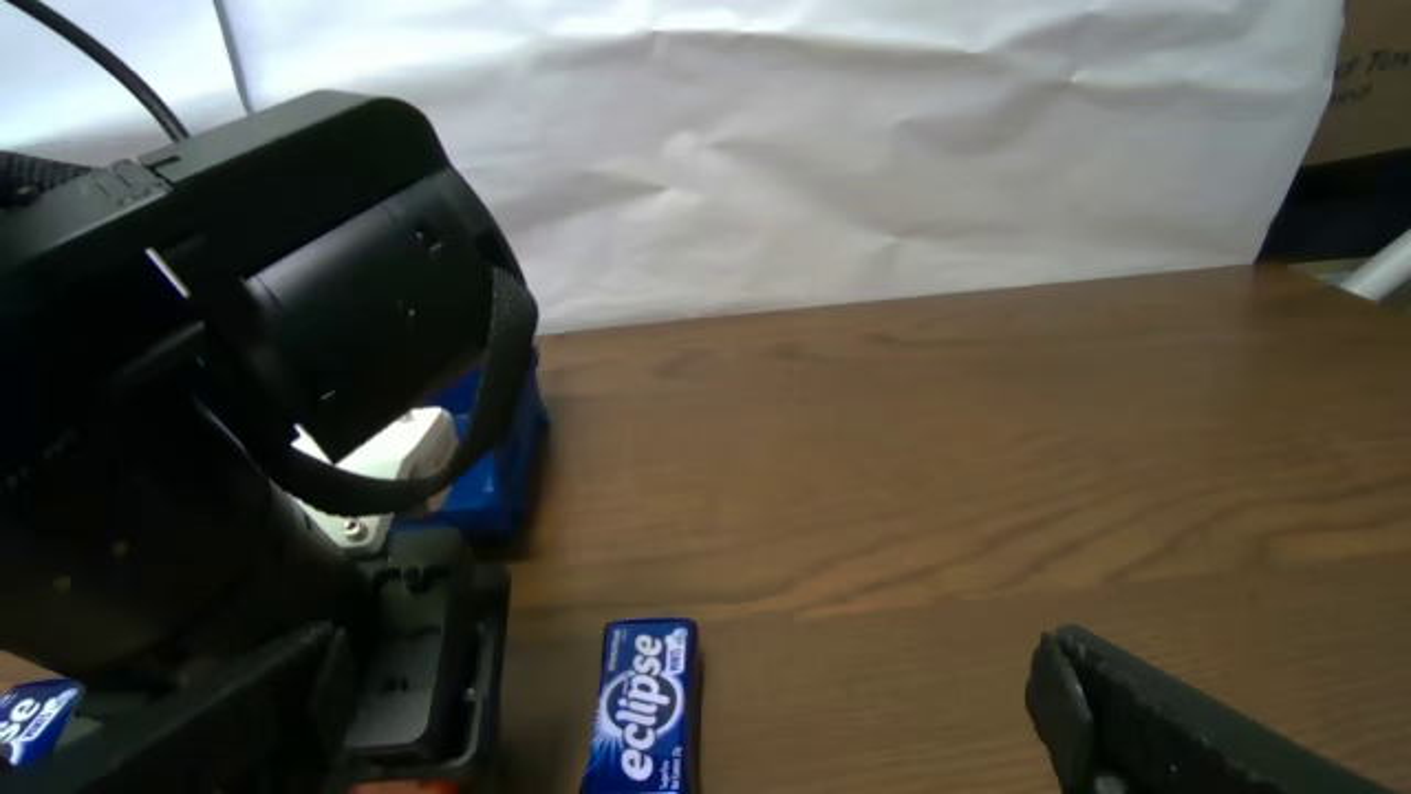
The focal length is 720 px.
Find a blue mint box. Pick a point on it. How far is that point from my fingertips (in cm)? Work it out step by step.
Where the fingertips would meet: at (703, 626), depth ≈ 9.9 cm
Blue mint box: at (644, 753), depth ≈ 24.6 cm
Forward = object depth - fingertip depth = 24.6 - 9.9 = 14.7 cm
Right of the fingertips ≈ -2.0 cm
Down from the fingertips ≈ 8.9 cm
Distance = sqrt(forward^2 + right^2 + down^2) = sqrt(14.7^2 + (-2.0)^2 + 8.9^2) = 17.3 cm
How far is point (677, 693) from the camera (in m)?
0.27
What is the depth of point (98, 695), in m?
0.15
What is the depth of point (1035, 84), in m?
0.55
